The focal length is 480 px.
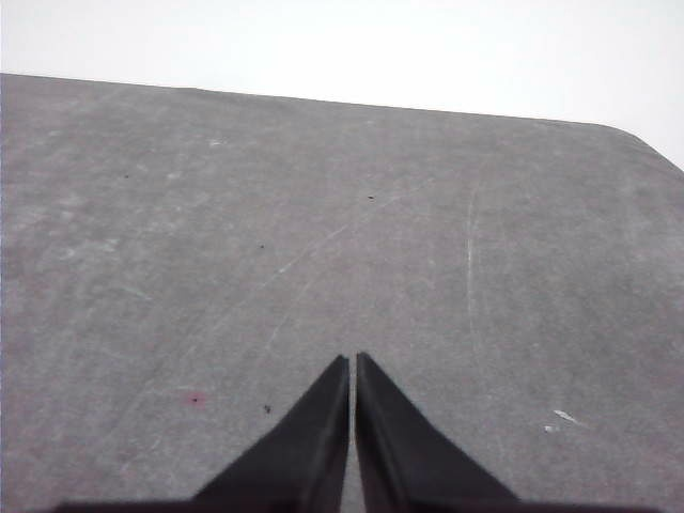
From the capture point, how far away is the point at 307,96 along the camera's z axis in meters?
0.682

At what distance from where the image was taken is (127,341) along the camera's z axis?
27.6 cm

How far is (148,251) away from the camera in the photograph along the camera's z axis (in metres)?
0.349

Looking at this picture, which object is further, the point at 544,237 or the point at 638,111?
the point at 638,111

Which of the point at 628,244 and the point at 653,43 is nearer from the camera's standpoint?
the point at 628,244

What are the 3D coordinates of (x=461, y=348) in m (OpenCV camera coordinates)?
(0.066, 0.057, 0.293)

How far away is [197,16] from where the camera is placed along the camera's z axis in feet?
2.062

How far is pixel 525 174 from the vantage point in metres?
0.526

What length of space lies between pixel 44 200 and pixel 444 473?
424 mm

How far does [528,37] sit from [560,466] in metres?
0.572

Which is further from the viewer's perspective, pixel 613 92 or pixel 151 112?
pixel 613 92

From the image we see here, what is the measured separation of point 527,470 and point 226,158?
395mm

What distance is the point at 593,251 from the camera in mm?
401

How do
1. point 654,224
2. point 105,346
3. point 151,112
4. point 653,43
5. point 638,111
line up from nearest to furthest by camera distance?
point 105,346 → point 654,224 → point 151,112 → point 653,43 → point 638,111

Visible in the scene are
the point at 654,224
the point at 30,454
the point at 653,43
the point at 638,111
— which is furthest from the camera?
the point at 638,111

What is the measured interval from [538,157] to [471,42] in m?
0.189

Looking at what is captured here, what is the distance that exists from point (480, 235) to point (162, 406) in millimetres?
278

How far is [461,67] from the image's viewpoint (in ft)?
2.153

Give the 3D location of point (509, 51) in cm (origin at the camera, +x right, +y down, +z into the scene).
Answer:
(20.9, -27.0, 64.4)

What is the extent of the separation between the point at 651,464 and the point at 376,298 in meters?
0.173

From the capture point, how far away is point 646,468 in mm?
235

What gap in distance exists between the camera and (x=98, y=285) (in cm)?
31.3

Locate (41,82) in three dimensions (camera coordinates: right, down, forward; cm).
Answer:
(-41.4, -23.0, 64.7)
